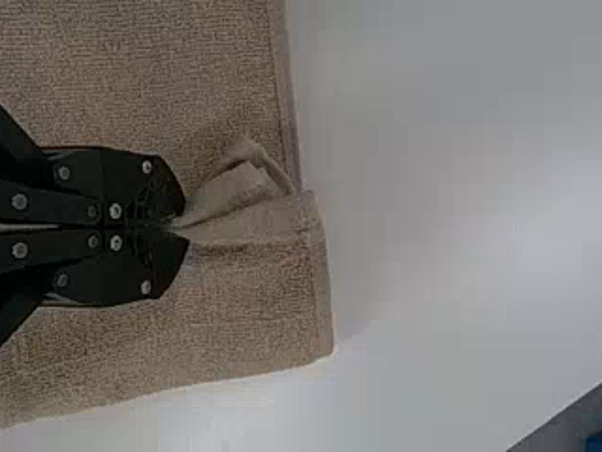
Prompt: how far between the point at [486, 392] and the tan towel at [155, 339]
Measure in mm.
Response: 243 millimeters

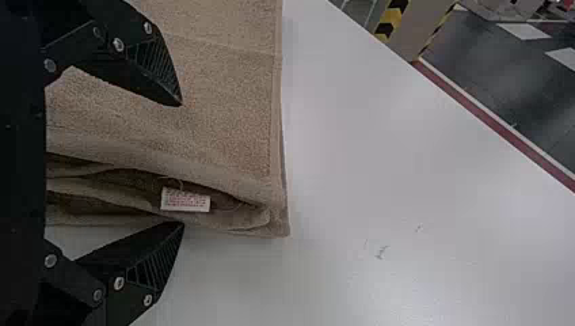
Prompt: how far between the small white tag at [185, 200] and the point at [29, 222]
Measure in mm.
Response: 91 millimeters

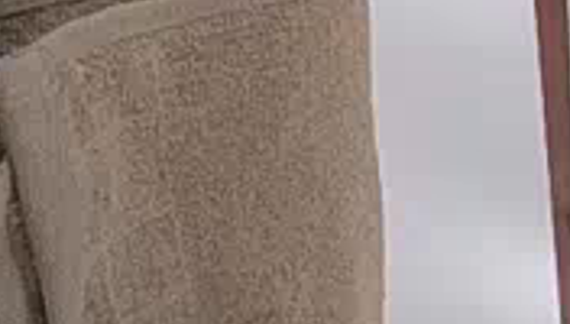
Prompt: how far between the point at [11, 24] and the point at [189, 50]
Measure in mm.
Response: 53 millimeters

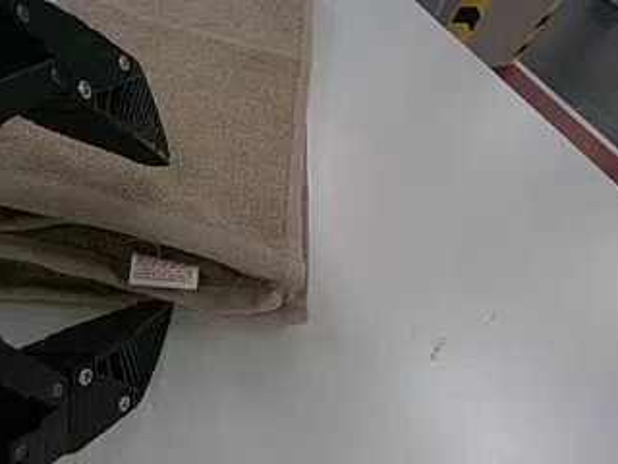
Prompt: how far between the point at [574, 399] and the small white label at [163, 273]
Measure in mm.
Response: 239 millimeters

